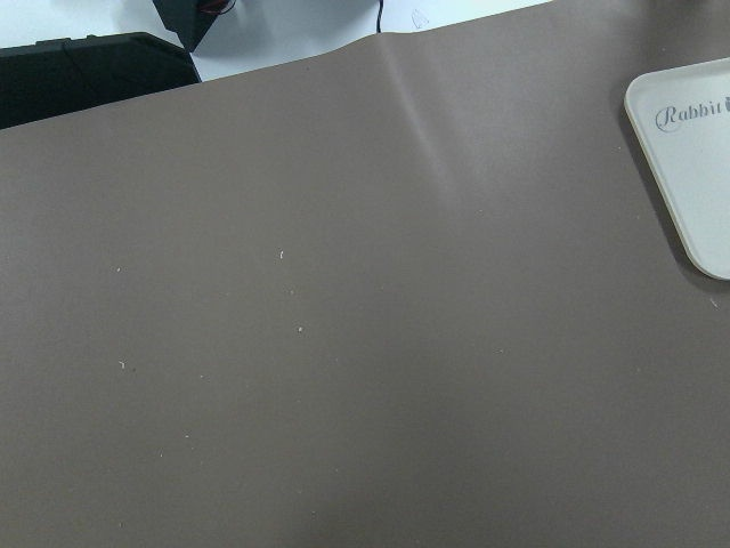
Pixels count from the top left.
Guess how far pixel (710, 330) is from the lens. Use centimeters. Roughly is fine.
47 cm

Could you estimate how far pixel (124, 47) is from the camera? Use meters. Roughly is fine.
0.50 m

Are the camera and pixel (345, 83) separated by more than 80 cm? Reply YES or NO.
NO

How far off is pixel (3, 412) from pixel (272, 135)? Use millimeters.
339 mm

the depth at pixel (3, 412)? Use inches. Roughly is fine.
17 in

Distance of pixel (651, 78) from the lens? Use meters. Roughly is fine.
0.54 m

